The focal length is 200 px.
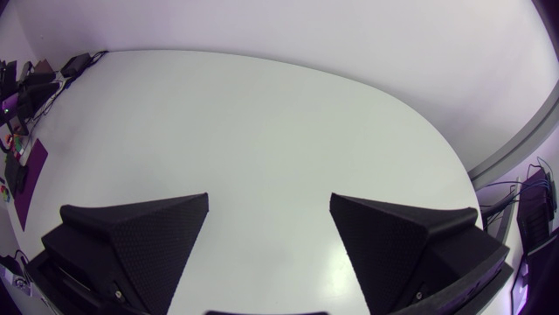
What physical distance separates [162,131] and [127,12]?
1.766ft

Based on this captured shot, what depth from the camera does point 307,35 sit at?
0.455 metres

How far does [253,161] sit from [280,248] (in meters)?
0.167

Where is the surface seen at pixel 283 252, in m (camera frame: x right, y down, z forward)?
(0.018, 0.172, 0.294)

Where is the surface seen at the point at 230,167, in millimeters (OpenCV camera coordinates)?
(-79, 38, 368)

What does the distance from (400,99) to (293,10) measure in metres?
0.409

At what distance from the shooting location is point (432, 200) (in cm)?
33.3

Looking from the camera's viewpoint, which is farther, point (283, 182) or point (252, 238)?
point (283, 182)

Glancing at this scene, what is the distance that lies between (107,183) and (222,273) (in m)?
0.326

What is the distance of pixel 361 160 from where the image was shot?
15.08 inches

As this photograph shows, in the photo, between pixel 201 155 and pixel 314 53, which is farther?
pixel 314 53

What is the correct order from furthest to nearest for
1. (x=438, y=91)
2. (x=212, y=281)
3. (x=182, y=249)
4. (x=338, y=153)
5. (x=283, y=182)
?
(x=438, y=91), (x=338, y=153), (x=283, y=182), (x=212, y=281), (x=182, y=249)

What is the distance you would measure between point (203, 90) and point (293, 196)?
336mm

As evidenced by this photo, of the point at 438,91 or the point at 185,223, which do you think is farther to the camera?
the point at 438,91

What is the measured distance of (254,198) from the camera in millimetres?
341

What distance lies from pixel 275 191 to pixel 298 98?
23.2cm

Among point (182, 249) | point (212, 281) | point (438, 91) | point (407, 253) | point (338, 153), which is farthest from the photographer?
point (438, 91)

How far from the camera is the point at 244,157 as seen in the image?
38.1cm

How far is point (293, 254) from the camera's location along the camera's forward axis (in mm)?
293

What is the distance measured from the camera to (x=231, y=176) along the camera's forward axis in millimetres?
360

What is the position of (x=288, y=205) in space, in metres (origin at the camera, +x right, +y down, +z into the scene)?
(0.029, 0.100, 0.336)

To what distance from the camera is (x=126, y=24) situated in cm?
50.2

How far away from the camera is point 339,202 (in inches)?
3.80
